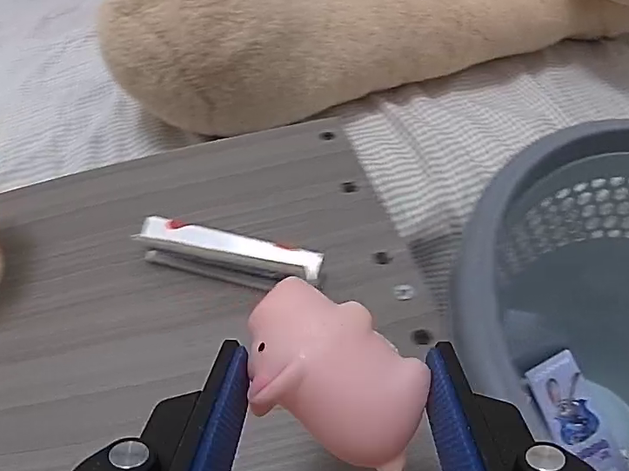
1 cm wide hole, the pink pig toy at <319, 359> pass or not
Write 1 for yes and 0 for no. 0
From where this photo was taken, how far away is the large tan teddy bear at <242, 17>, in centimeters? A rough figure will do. 36 cm.
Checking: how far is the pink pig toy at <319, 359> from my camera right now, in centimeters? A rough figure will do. 11 cm.
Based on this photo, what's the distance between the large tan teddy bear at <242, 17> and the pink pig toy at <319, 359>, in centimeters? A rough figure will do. 31 cm.
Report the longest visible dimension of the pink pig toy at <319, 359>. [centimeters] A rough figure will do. 4 cm.
